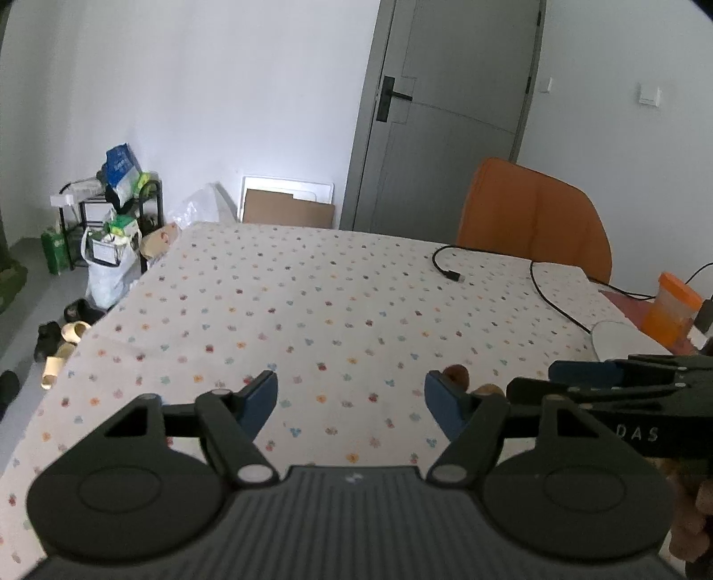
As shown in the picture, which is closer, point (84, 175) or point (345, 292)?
point (345, 292)

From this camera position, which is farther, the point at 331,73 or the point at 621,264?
the point at 331,73

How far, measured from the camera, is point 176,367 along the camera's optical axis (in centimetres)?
21.7

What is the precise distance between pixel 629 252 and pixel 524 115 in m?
0.989

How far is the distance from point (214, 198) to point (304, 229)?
112.6 cm

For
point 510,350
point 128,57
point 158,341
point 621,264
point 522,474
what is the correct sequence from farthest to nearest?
point 128,57 > point 621,264 > point 510,350 > point 158,341 > point 522,474

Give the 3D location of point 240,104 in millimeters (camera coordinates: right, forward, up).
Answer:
(-549, 1331, 932)

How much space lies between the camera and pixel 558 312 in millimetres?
391

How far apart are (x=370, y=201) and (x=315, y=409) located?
154.5 centimetres

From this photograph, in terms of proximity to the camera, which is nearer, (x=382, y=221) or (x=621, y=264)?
(x=621, y=264)

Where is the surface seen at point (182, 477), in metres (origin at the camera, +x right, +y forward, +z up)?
(-0.035, 0.053, -0.036)

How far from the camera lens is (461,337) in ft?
1.018

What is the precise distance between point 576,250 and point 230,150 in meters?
1.519

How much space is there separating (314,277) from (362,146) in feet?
4.392

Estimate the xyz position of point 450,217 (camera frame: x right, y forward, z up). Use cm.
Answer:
(51.7, 172.1, 44.1)

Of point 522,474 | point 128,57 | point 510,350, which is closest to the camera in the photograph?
point 522,474

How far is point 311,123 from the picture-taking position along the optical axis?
1425mm

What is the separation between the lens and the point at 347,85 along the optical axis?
1340 millimetres

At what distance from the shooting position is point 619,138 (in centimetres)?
83.6

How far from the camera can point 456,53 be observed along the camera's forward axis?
1252 millimetres

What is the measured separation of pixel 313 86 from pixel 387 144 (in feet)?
1.512

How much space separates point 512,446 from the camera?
20.2cm

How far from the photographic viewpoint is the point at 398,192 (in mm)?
1629
